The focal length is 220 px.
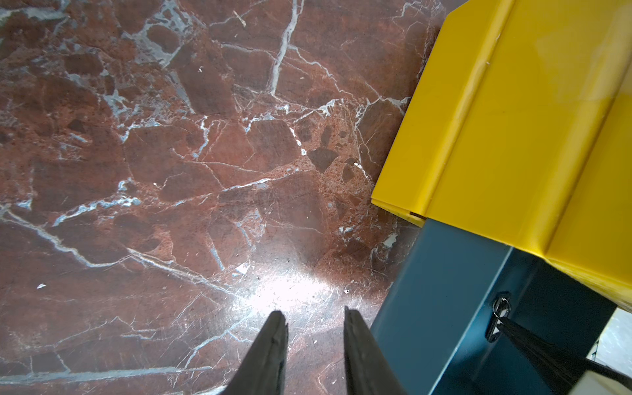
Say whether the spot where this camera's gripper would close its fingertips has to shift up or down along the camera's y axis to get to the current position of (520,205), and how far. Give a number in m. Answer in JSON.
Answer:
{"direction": "up", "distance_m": 0.046}

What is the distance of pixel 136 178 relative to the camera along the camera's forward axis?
172mm

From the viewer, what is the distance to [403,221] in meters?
0.27

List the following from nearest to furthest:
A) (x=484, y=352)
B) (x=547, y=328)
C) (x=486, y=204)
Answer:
1. (x=486, y=204)
2. (x=547, y=328)
3. (x=484, y=352)

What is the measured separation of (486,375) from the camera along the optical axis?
0.25 meters

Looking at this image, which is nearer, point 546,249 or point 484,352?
point 546,249

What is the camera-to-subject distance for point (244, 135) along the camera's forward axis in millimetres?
194

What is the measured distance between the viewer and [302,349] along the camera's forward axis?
25.2cm

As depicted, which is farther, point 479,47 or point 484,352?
point 484,352

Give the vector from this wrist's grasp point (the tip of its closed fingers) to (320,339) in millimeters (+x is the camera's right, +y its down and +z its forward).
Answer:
(7, 107, 164)

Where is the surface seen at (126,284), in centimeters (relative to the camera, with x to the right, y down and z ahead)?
(-15.4, 6.7, 18.1)

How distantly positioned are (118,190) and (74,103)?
6.1 cm

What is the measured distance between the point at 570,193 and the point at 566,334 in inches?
7.58

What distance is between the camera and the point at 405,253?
0.28 m

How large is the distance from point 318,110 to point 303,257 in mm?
140

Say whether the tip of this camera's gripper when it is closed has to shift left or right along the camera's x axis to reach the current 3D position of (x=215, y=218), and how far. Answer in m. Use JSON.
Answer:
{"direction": "left", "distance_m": 0.088}

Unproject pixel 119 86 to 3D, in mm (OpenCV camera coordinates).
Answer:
(-141, -75, 160)

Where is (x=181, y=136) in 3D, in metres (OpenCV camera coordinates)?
(-0.107, -0.045, 0.178)

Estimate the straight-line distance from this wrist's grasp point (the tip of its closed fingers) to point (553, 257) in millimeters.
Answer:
120

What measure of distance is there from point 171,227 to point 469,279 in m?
0.22

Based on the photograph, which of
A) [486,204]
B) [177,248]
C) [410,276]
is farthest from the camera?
[177,248]

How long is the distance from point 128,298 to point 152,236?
52 mm

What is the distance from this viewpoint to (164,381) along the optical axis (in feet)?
0.67

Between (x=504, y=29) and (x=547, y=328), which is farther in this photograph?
(x=547, y=328)

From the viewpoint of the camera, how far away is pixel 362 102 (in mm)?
229

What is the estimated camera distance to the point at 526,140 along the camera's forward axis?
130 mm
